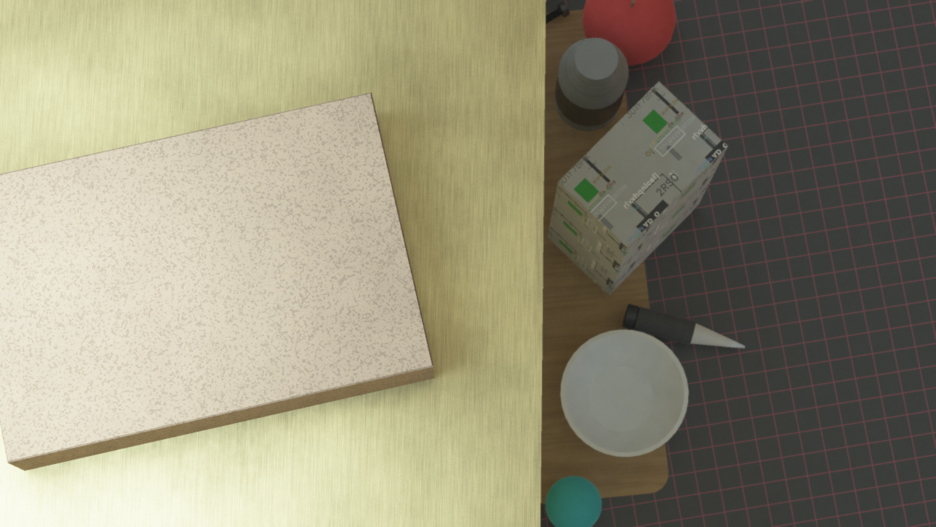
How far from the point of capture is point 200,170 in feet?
3.573

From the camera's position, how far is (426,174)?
3.722 feet

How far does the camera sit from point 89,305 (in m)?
1.076

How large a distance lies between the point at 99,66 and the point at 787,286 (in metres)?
0.612

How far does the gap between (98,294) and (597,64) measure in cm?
51.7

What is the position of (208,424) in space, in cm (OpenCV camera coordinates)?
(-13.1, 8.1, 108.9)

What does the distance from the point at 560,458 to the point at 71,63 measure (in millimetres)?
542

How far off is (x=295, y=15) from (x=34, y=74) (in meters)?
0.142

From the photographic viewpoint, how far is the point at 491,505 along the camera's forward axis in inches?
43.38

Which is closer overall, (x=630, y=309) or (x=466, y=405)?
(x=466, y=405)

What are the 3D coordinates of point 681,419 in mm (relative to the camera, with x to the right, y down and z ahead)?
(149, 109, 1510)

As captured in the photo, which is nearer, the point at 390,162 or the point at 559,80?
the point at 390,162

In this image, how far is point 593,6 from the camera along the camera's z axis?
155.2 cm

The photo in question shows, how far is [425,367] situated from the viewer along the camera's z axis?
3.513 ft

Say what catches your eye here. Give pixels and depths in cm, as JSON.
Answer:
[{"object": "bottle", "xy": [591, 84], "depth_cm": 150.0}, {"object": "bolt", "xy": [558, 12], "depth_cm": 159.6}]

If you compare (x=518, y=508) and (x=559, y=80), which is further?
(x=559, y=80)

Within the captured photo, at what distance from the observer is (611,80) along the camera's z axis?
59.16 inches

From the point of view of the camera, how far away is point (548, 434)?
154.5cm
